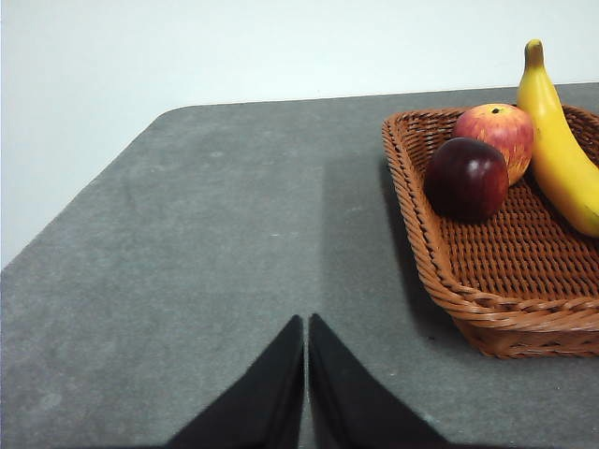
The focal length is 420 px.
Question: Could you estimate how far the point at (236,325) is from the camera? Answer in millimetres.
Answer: around 285 millimeters

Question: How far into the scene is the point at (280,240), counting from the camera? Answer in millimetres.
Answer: around 365 millimeters

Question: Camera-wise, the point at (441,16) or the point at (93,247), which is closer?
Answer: the point at (93,247)

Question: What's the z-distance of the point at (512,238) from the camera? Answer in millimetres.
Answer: around 327 millimeters

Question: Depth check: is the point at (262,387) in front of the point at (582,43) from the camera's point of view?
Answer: yes

